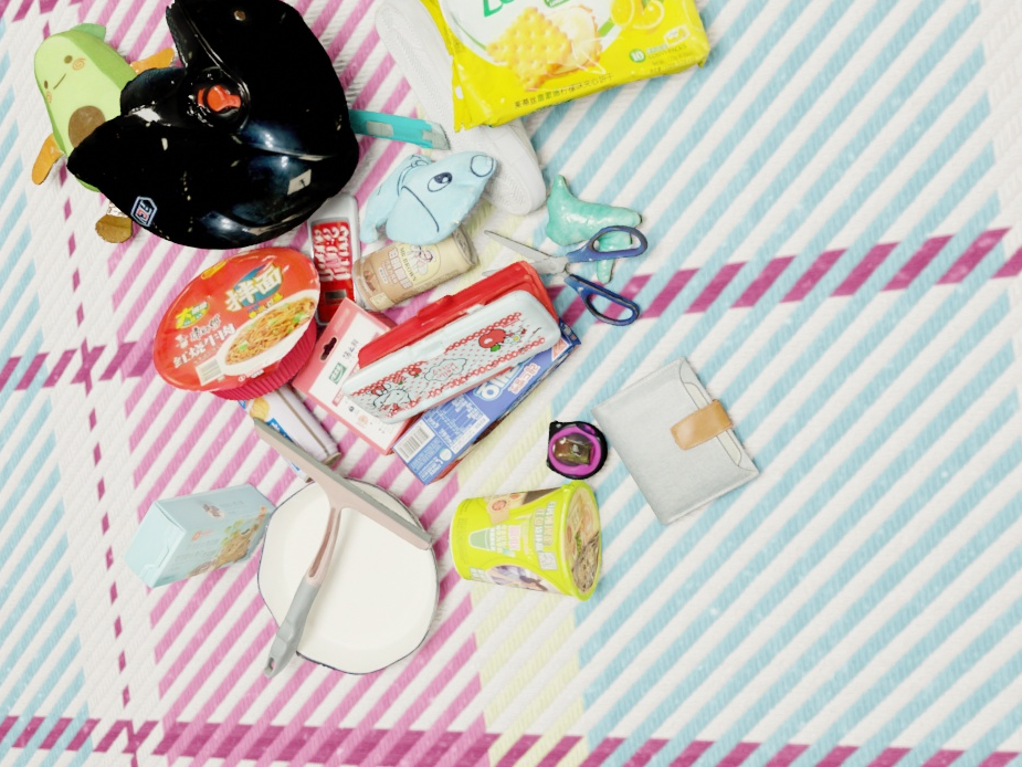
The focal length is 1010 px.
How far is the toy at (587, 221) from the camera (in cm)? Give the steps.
Opposite edges: (546, 205), (630, 246)
Real span parallel to the image plane ≈ 8.9 cm
Span in the image = √((630 - 546)² + (246 - 205)²) = 93 px
Depth = focal length · real span / span in the image = 1010 · 8.9 / 93 = 96.7 cm
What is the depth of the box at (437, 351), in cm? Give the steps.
Opposite edges: (345, 398), (548, 296)
Real span parallel to the image plane ≈ 20.9 cm
Span in the image = √((548 - 345)² + (398 - 296)²) = 227 px
Depth = focal length · real span / span in the image = 1010 · 20.9 / 227 = 93.0 cm
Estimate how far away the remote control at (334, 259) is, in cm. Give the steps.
Opposite edges: (327, 201), (336, 311)
Real span parallel to the image plane ≈ 11.6 cm
Span in the image = √((336 - 327)² + (311 - 201)²) = 110 px
Depth = focal length · real span / span in the image = 1010 · 11.6 / 110 = 106.5 cm
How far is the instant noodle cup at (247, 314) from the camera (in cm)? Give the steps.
Opposite edges: (157, 330), (316, 329)
Real span parallel to the image plane ≈ 16.5 cm
Span in the image = √((316 - 157)² + (330 - 329)²) = 159 px
Depth = focal length · real span / span in the image = 1010 · 16.5 / 159 = 104.8 cm
